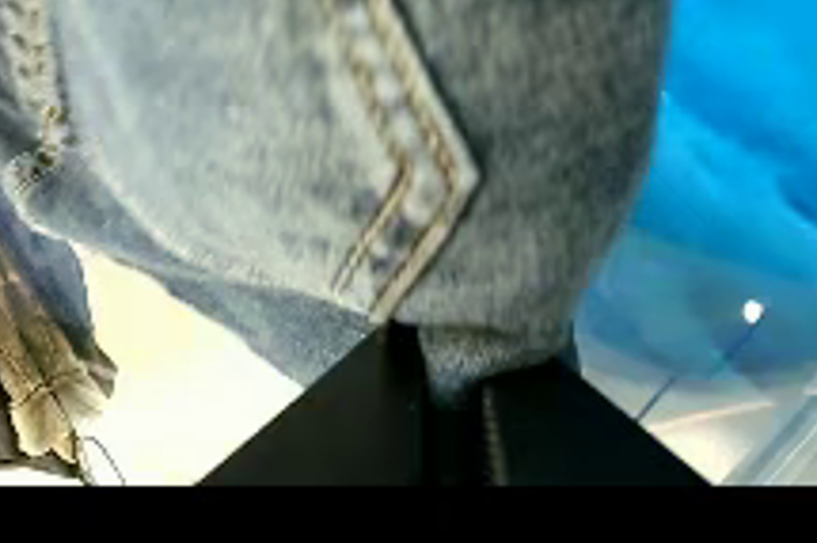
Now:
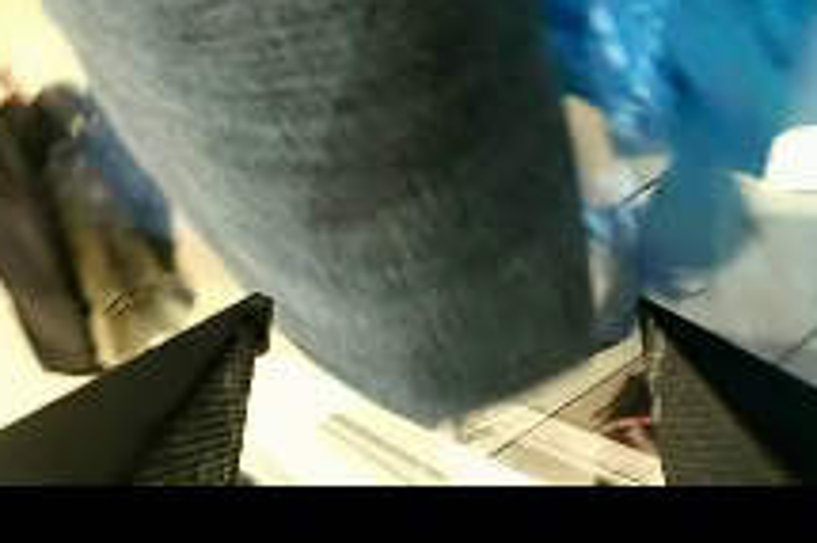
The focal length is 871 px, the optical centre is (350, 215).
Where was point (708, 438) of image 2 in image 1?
on the gripper
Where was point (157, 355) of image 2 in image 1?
on the gripper
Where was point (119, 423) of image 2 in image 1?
on the gripper
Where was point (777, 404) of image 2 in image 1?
on the gripper
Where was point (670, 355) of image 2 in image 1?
on the gripper
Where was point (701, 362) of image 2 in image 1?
on the gripper
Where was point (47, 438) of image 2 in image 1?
on the gripper
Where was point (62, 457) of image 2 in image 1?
on the gripper
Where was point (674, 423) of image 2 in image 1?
on the gripper
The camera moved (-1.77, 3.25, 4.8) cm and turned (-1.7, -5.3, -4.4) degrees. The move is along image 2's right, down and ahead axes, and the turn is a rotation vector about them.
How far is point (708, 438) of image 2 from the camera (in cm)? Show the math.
Match in image 1: it moves with the camera, so can't triangulate
Depth by eye ≈ 13.1 cm
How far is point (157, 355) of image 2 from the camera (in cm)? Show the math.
Match in image 1: it moves with the camera, so can't triangulate
Depth by eye ≈ 13.6 cm
